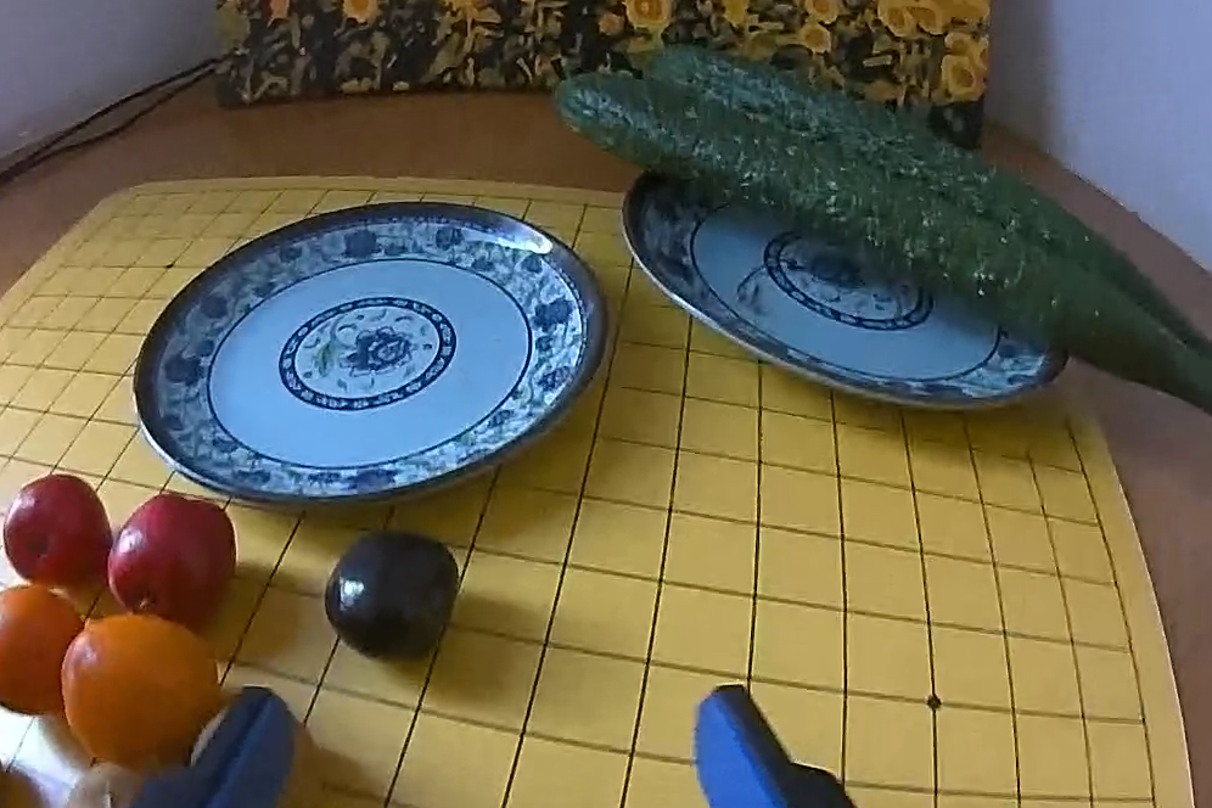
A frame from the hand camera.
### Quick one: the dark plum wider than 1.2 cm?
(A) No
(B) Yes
B

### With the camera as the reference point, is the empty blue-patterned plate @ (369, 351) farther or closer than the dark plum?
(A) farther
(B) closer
A

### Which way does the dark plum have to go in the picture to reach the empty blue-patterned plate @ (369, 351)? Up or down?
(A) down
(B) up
B

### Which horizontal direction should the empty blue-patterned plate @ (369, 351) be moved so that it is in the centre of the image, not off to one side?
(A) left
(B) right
B

